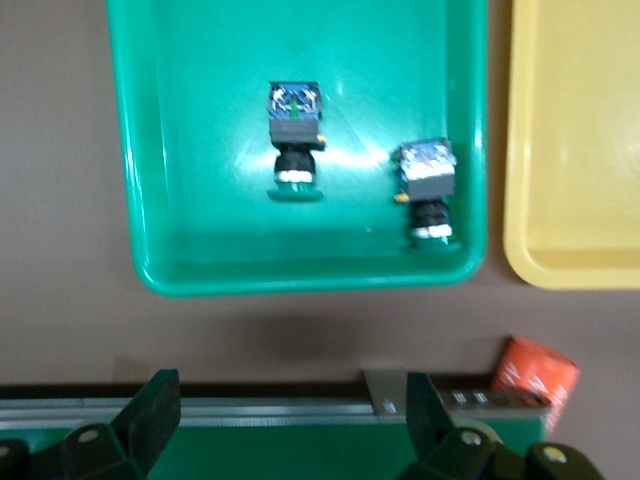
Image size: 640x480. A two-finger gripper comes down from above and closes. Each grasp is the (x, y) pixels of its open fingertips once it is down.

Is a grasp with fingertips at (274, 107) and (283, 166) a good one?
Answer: No

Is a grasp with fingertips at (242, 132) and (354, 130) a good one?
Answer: Yes

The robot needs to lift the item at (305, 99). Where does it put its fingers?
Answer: [[258, 140], [339, 131]]

